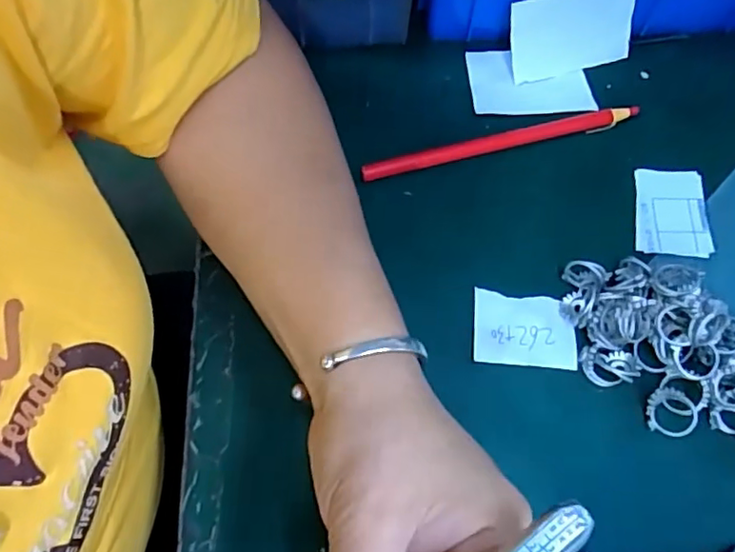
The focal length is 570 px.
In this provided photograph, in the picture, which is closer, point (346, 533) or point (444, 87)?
point (346, 533)

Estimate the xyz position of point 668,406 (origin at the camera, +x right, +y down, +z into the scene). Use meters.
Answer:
(0.145, 0.063, 0.272)

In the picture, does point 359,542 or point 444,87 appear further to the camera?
point 444,87

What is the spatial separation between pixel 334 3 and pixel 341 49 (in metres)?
0.04

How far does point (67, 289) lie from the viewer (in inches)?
7.46

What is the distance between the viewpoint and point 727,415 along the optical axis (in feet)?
0.89

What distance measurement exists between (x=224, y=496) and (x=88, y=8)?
0.20 metres

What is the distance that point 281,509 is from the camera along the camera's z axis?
10.01 inches

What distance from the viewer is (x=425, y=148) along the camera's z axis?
322 mm

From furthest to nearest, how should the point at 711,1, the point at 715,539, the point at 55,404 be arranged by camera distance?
the point at 711,1
the point at 715,539
the point at 55,404

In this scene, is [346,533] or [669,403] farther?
[669,403]

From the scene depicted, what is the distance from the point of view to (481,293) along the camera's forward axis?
0.30 m

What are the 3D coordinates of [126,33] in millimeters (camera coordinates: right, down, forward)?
(-82, -83, 194)

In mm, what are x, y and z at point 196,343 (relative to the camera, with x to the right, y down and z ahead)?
(-86, 34, 284)

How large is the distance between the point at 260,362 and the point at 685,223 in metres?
0.24

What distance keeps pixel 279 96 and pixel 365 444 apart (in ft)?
0.50

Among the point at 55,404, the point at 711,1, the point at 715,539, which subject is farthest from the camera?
the point at 711,1

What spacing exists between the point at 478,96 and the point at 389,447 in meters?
0.23

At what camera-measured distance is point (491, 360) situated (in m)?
0.28

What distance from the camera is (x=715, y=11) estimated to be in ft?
1.11

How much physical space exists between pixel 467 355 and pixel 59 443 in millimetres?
179

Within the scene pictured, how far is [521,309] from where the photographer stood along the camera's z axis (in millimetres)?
293

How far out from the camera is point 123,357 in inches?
8.52
